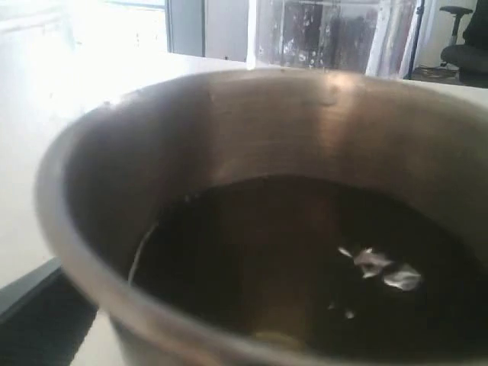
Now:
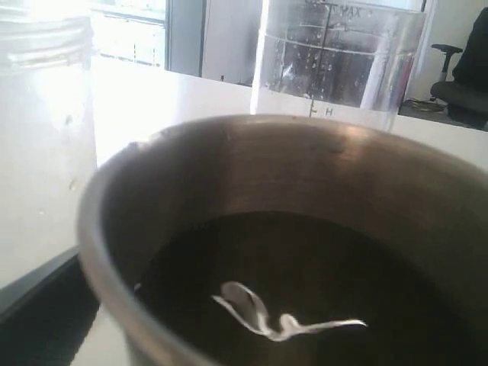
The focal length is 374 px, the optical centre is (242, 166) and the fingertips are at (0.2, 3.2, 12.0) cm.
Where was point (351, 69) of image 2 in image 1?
[350, 27]
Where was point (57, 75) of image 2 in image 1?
[34, 44]
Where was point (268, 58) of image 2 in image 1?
[262, 23]
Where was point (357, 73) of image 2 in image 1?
[356, 32]
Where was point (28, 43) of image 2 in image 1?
out of view
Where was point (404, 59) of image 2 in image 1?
[404, 9]
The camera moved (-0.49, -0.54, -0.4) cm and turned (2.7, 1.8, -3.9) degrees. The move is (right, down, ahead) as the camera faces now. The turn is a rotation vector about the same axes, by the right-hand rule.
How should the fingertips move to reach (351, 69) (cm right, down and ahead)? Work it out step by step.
In image 1: (350, 27)
Lens distortion: small
With the camera's turn undone = (350, 27) rotated by (-2.7, -1.8, 3.9) degrees = (344, 55)
Parallax in y = 55 − 69 = -14 px
Pixels from centre = 55 − 166 = -111 px
Depth = (focal length × move down − pixels from centre × move ahead) / parallax = (374 × (-0.54) − (-111) × (-0.4)) / (-14) = (-201.96 − 44.4) / (-14) = -246.36 / (-14) = 17.6 cm
Right of the camera = (x − centre x) × depth / focal length = (351 − 242) × 17.6 / 374 = 5.1 cm
Down from the camera = (y − centre y) × depth / focal length = (69 − 166) × 17.6 / 374 = -4.6 cm
Offset = (right, down, depth) − fingertips = (5.1, -4.6, 17.6) − (0.2, 3.2, 12.0) = (4.9, -7.8, 5.6) cm
Between the fingers? no
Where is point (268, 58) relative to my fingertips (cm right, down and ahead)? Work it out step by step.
In image 1: (262, 23)
Lens distortion: small, but the point shifts too little to triangulate reliably
Depth by eye ≈ 20.1 cm
Right of the camera = (x − centre x) × depth / focal length = (268 − 242) × 20.1 / 374 = 1.4 cm
Down from the camera = (y − centre y) × depth / focal length = (58 − 166) × 20.1 / 374 = -5.8 cm
Offset = (right, down, depth) − fingertips = (1.4, -5.8, 20.1) − (0.2, 3.2, 12.0) = (1.2, -9.0, 8.1) cm
Between the fingers? no
